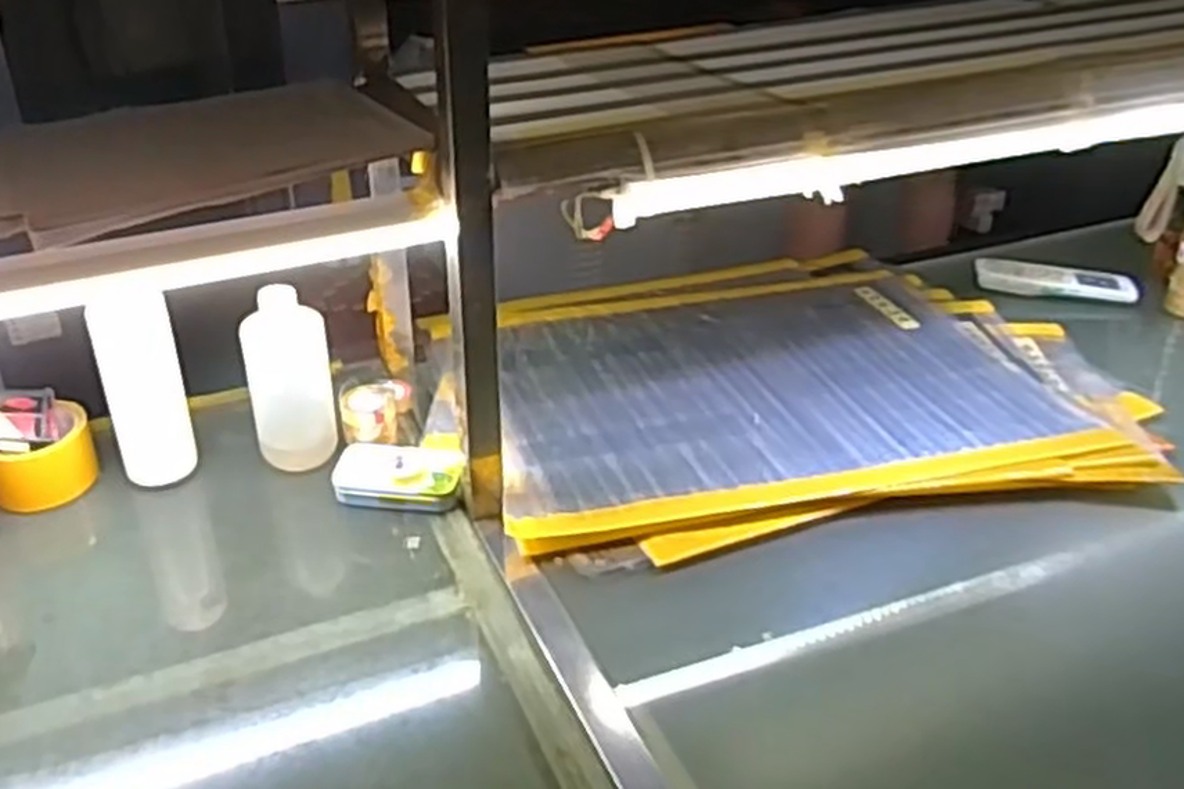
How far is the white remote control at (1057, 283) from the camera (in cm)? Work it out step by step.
Edges: (973, 273), (1139, 293)
Actual span across the view: about 19.3 cm
Apparent span = sqrt((1139 - 973)^2 + (293 - 273)^2) = 167 px
Focal length: about 1020 px
Depth = focal length * actual span / apparent span = 1020 * 19.3 / 167 = 117.9 cm
